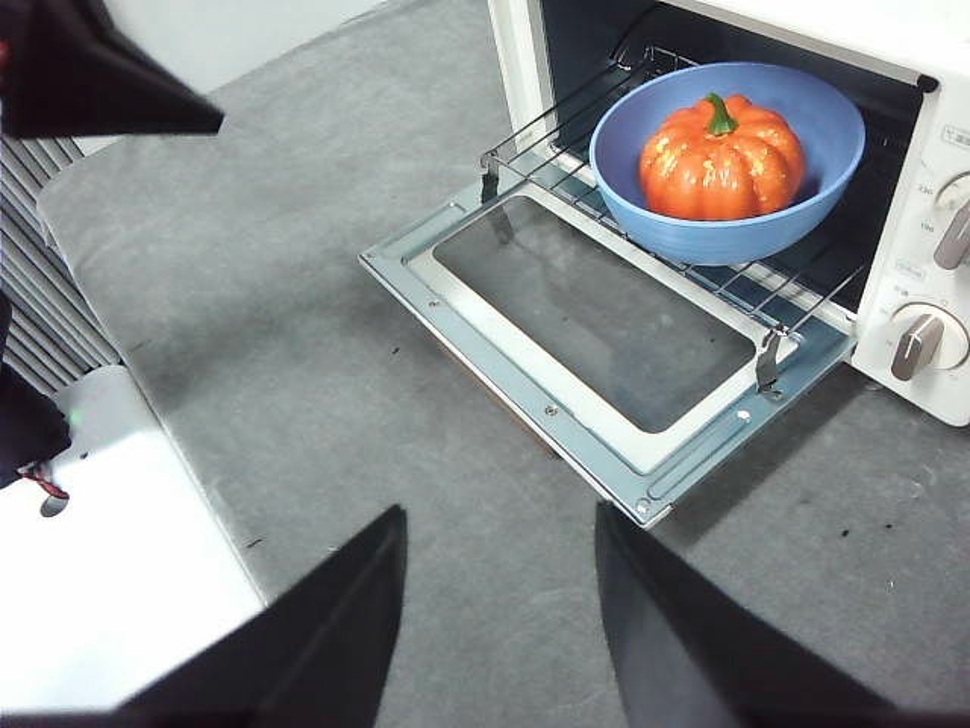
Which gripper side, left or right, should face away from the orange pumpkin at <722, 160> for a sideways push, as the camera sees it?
left
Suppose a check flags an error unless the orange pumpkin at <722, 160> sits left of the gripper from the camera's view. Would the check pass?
no
